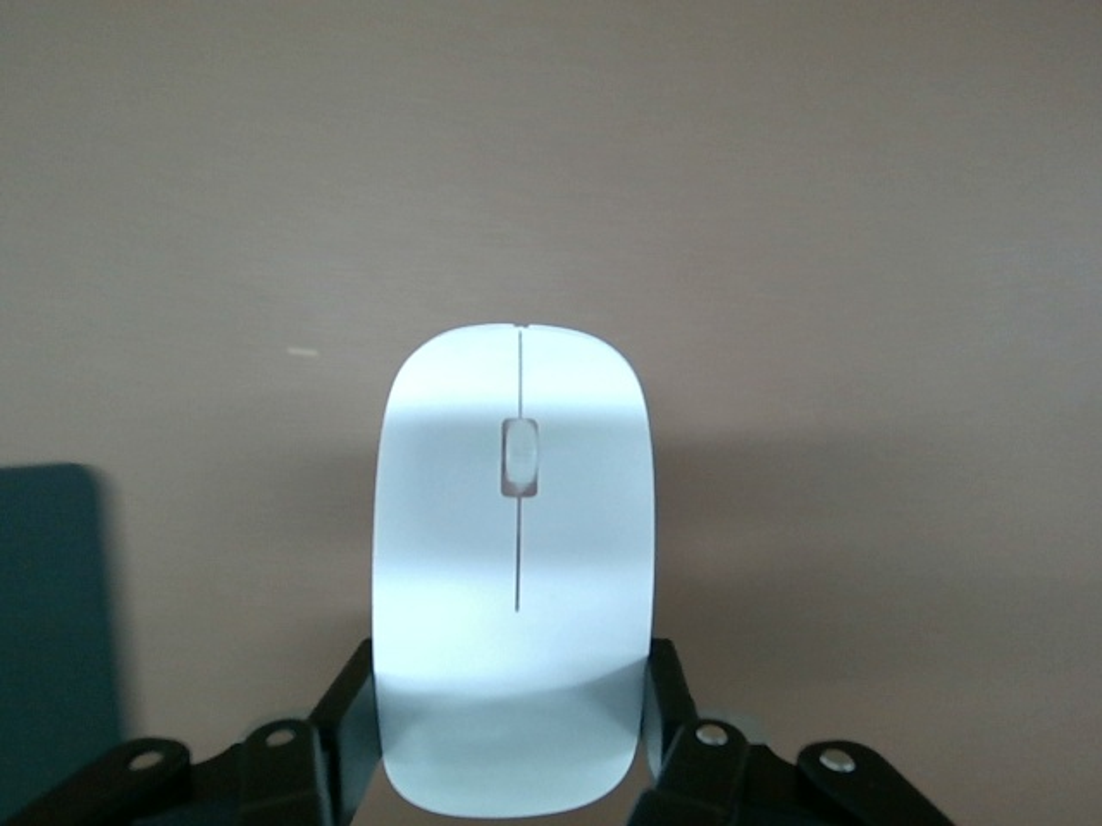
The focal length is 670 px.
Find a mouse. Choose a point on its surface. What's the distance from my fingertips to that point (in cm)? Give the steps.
Where the fingertips would meet: pixel (514, 672), depth ≈ 16.4 cm
Mouse: pixel (513, 537), depth ≈ 13.4 cm
Forward = object depth - fingertip depth = 13.4 - 16.4 = -3.0 cm
Right of the fingertips ≈ 0.2 cm
Down from the fingertips ≈ -3.9 cm
Distance = √(forward² + right² + down²) = √((-3.0)² + 0.2² + (-3.9)²) = 4.9 cm
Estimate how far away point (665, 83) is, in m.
0.227
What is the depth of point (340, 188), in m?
0.222
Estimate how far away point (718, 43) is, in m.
0.227
